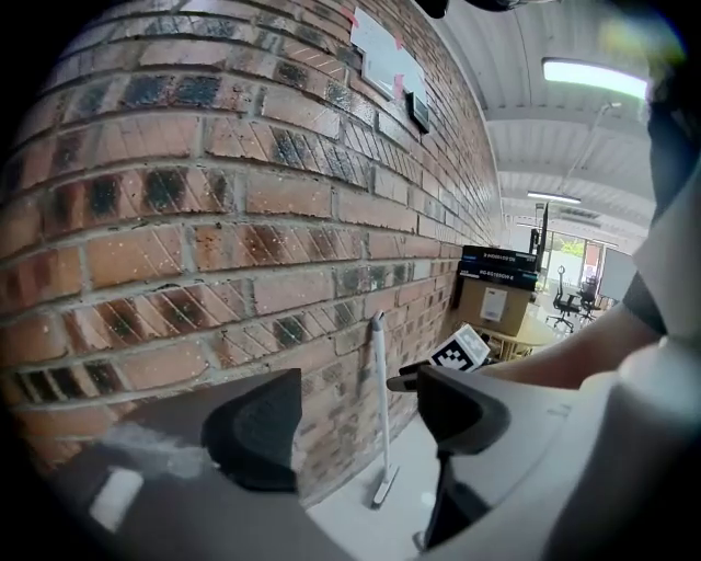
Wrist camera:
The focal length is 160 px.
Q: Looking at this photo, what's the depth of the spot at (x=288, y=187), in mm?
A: Around 173 mm.
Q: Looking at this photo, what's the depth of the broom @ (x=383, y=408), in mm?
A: Around 371 mm.
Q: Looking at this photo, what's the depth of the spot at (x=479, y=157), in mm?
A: Around 829 mm.
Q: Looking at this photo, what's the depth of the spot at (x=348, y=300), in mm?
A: Around 283 mm.
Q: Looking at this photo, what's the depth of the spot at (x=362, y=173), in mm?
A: Around 238 mm.
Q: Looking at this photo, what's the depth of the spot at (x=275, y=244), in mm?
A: Around 181 mm.
